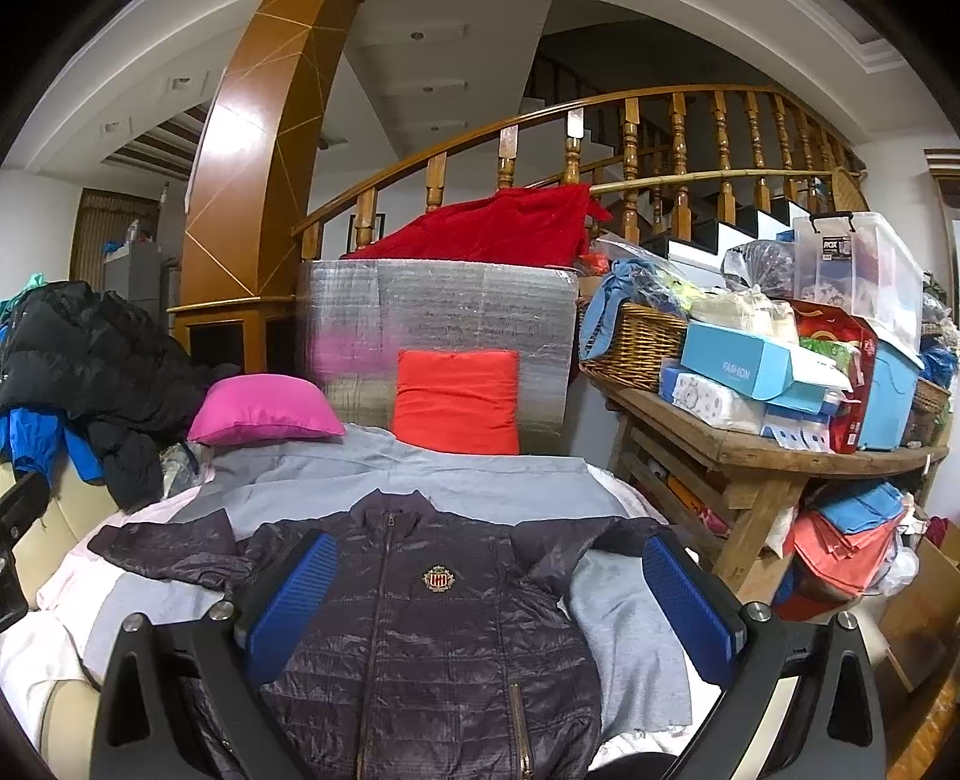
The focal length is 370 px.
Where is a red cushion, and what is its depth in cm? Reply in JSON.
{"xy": [455, 399], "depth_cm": 117.8}
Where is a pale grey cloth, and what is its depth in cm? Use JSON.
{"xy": [288, 480], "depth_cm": 79.5}
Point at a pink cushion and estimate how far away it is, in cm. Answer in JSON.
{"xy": [255, 407], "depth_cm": 75.5}
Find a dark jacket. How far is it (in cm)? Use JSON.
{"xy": [441, 659], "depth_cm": 38.2}
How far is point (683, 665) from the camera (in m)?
0.36
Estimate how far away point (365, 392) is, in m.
1.33
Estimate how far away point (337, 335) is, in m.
1.24
